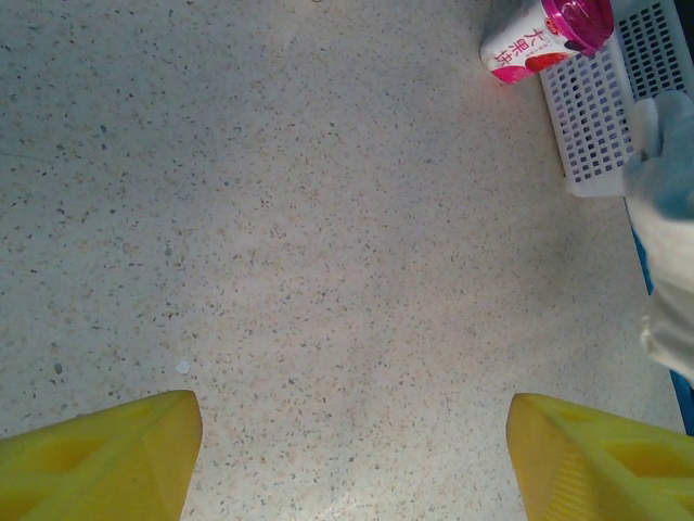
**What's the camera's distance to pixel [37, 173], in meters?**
I'd estimate 0.232 meters.

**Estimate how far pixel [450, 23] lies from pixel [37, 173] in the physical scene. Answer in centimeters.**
My estimate is 43.2 centimeters.

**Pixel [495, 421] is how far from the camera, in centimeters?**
Pixel [495, 421] sits about 38.8 centimeters away.

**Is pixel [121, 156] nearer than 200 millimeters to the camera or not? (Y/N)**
N

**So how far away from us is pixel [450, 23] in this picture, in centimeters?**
Estimated at 47.0 centimeters.

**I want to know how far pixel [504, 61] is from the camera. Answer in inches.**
It's 18.6 inches away.

